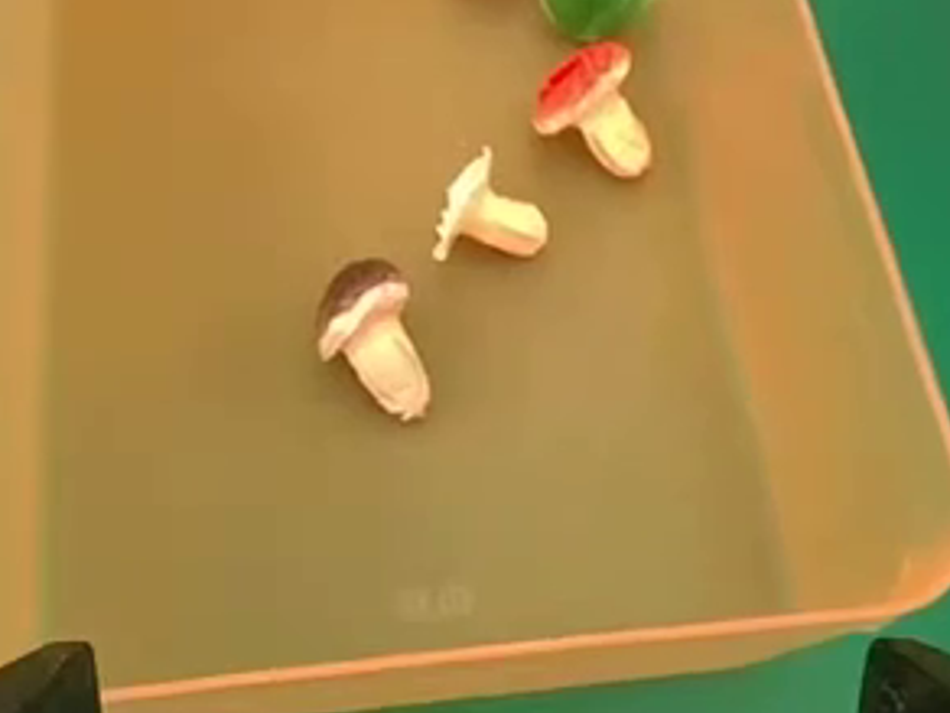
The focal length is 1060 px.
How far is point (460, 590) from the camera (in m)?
0.237
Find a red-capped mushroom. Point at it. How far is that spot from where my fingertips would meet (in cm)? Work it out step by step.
Where the fingertips would meet: pixel (479, 697), depth ≈ 10.9 cm
Red-capped mushroom: pixel (580, 92), depth ≈ 26.5 cm
Forward = object depth − fingertip depth = 26.5 − 10.9 = 15.6 cm
Right of the fingertips ≈ 4.1 cm
Down from the fingertips ≈ -12.5 cm
Straight-line distance = √(forward² + right² + down²) = √(15.6² + 4.1² + (-12.5)²) = 20.4 cm
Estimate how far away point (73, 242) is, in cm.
28.0
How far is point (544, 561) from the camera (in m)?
0.238
